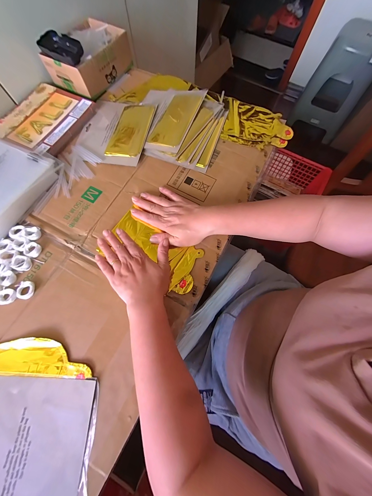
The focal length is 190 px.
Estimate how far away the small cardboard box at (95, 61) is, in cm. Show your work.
Edges: (55, 84), (126, 32)
True size ≈ 22.2 cm
Apparent size = sqrt((126 - 55)^2 + (84 - 32)^2) = 88 px
Depth = focal length * true size / apparent size = 190 * 22.2 / 88 = 47.9 cm
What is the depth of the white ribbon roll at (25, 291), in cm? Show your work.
Edges: (15, 290), (34, 290)
True size ≈ 3.3 cm
Apparent size = 34 - 15 = 19 px
Depth = focal length * true size / apparent size = 190 * 3.3 / 19 = 33.0 cm
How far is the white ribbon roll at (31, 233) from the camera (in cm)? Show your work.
Edges: (21, 233), (41, 233)
True size ≈ 3.8 cm
Apparent size = 41 - 21 = 20 px
Depth = focal length * true size / apparent size = 190 * 3.8 / 20 = 36.1 cm
